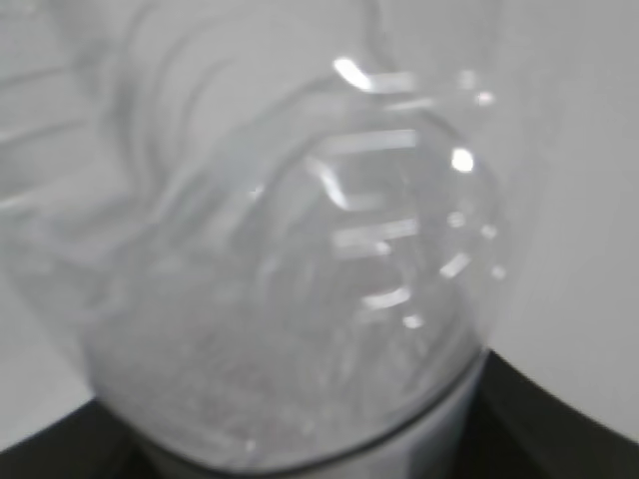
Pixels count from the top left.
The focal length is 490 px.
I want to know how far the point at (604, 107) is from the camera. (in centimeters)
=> ~31.8 cm.
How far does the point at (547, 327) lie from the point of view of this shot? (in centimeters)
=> ~28.1 cm.
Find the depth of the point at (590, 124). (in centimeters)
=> ~31.5 cm.
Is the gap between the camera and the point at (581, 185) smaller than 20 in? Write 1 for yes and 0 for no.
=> 1
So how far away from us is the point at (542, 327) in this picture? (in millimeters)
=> ~281 mm.
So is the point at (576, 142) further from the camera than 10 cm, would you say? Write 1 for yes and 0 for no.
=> 1
